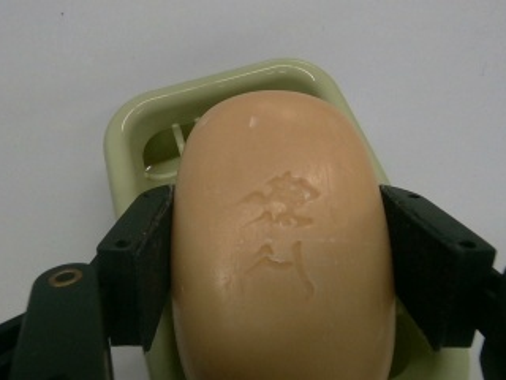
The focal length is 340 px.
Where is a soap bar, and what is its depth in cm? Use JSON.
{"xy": [280, 257], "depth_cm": 7.1}
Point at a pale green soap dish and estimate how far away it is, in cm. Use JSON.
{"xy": [152, 122], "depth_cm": 12.2}
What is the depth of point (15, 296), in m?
0.127
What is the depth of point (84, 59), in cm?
16.7
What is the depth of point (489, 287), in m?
0.066
